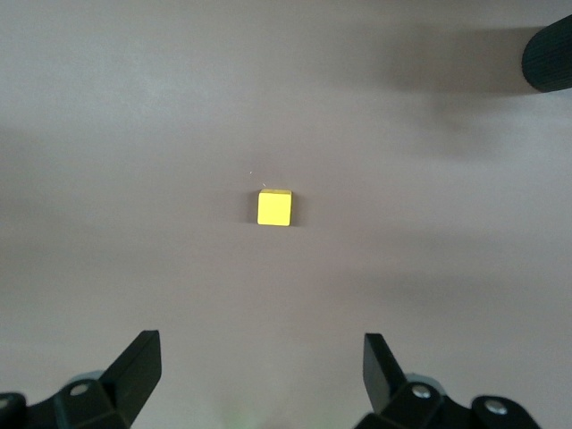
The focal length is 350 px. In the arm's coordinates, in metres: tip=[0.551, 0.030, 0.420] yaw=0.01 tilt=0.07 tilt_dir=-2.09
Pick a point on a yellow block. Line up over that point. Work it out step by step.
Yellow block: at (274, 201)
Spot straight below the gripper: (286, 212)
Gap right in the picture ≈ -0.018 m
Gap up in the picture ≈ 0.017 m
Picture right, in the arm's axes = (cos(yaw), sin(yaw)) = (cos(0.01), sin(0.01)) = (1.000, 0.010)
Picture up, in the arm's axes = (-sin(yaw), cos(yaw)) = (-0.010, 1.000)
Move = gap right × picture right + gap up × picture up = -0.018 × (1.000, 0.010) + 0.017 × (-0.010, 1.000) = (-0.018, 0.017) m
Goal = tip + move = (0.551, 0.030) + (-0.018, 0.017) = (0.533, 0.047) m
Length of the move = √((-0.018)² + 0.017²) = 0.025 m
Lined up to begin with (within 0.02 m)? 0.025 ≥ 0.02, so no
